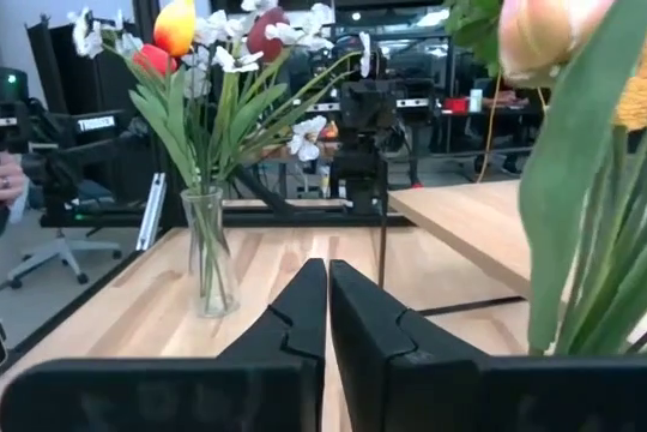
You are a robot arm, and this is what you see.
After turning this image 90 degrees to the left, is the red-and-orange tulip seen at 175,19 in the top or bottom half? Bottom.
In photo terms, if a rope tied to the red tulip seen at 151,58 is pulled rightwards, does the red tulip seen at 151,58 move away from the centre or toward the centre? Toward the centre.
